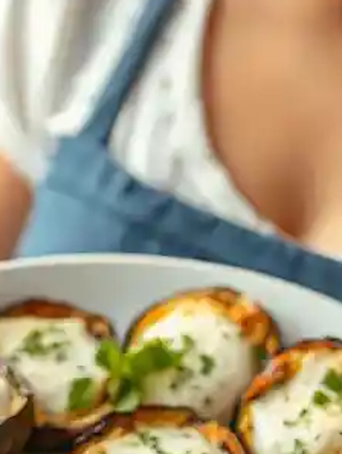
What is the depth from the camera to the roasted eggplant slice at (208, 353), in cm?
85.7
